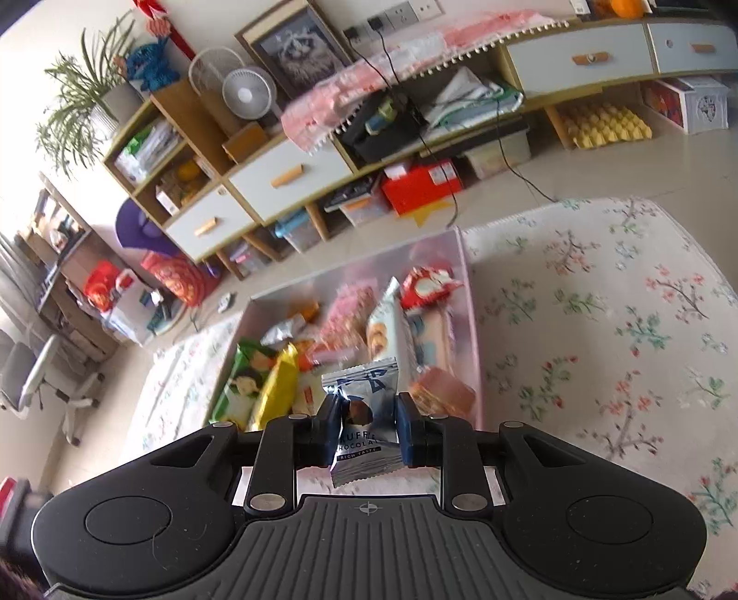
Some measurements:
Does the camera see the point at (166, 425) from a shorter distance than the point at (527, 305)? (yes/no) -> no
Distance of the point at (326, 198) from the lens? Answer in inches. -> 42.6 inches
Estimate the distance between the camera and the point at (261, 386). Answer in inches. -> 11.5 inches
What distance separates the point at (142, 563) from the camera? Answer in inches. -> 1.4 inches
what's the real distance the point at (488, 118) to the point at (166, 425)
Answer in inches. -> 37.7 inches
